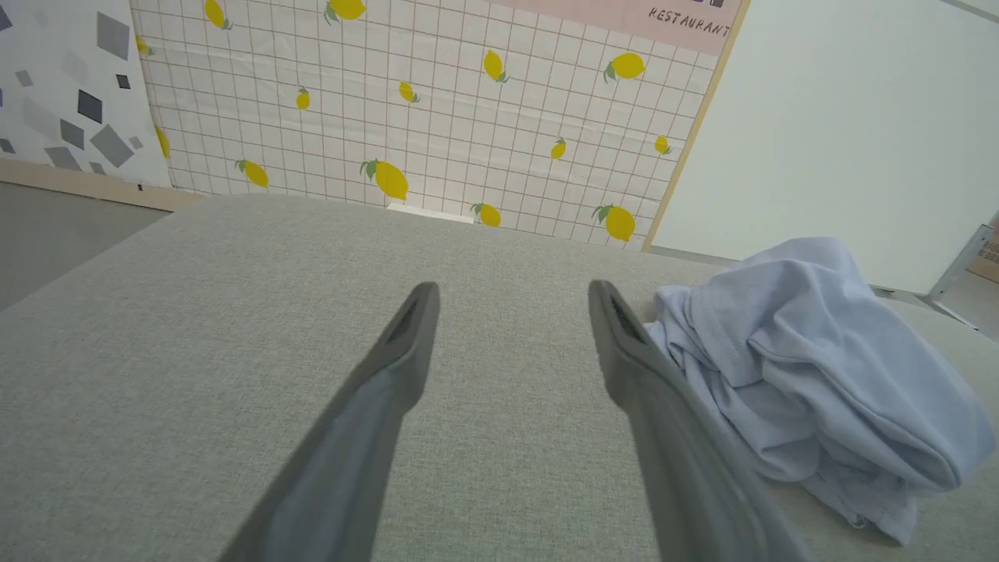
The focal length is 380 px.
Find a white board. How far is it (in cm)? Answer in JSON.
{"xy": [844, 151], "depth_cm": 102.9}
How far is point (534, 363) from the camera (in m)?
0.266
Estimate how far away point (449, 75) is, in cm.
82.7
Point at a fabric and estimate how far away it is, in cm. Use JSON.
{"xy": [182, 350], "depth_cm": 23.3}
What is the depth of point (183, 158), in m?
0.947
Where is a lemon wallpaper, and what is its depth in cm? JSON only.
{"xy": [480, 110], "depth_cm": 86.3}
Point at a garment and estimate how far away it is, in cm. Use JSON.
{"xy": [851, 412], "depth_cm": 18.4}
